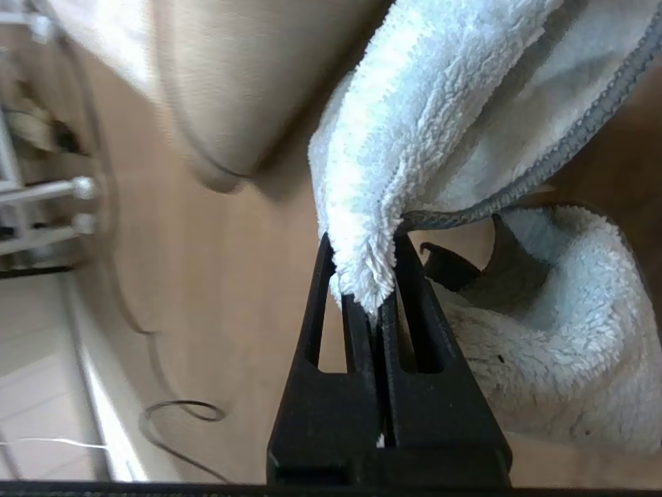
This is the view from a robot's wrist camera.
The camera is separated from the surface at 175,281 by 31 inches.
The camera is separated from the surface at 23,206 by 38 inches.
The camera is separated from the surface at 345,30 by 11 inches.
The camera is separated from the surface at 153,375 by 42 inches.
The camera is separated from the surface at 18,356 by 69 inches.
